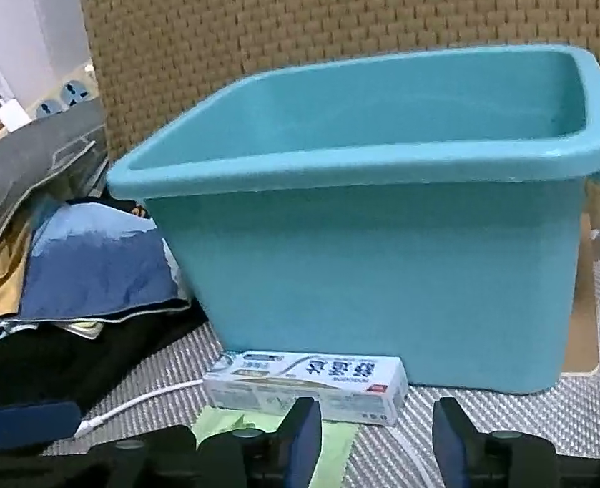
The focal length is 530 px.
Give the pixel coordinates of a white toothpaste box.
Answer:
[306,377]

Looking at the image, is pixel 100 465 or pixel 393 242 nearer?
pixel 100 465

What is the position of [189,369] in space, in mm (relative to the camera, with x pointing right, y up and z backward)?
(-80, -88, -369)

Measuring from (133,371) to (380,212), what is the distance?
248 mm

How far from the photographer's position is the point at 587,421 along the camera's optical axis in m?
0.238

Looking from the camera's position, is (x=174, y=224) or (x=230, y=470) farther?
(x=174, y=224)

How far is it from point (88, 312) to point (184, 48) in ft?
0.941

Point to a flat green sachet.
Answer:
(332, 451)

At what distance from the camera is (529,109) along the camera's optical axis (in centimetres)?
32.2

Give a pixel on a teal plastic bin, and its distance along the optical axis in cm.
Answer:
(375, 275), 25.4 cm

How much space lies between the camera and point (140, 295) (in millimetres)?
395

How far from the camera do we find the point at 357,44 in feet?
1.484

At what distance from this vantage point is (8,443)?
0.191m

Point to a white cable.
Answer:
(432, 485)

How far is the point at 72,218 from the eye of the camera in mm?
458

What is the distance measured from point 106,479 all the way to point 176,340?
0.334m

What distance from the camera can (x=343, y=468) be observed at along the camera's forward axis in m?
0.257

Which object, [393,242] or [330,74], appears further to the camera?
[330,74]

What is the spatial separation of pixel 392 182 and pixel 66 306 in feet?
0.979

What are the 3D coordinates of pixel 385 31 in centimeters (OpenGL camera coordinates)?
(7.0, 18.7, -43.7)

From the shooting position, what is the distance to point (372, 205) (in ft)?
0.751
